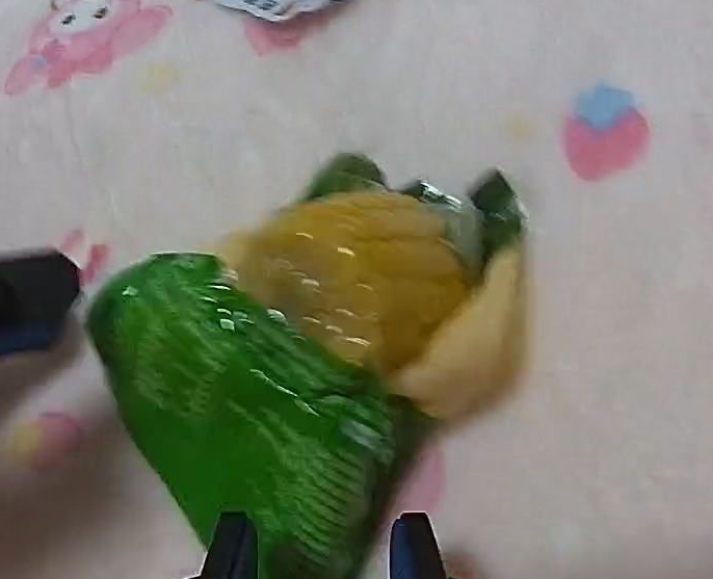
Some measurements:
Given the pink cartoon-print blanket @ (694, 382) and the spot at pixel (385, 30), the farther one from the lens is the spot at pixel (385, 30).
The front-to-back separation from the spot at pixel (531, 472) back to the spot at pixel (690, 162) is 1 in.
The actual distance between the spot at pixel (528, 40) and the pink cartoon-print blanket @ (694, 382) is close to 6 in.
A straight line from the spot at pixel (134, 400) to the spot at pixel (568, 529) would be 4 in long.
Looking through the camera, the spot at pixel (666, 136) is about 7 in away.
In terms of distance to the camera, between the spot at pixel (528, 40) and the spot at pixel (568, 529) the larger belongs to the spot at pixel (528, 40).
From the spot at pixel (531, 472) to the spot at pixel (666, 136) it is 5 in.
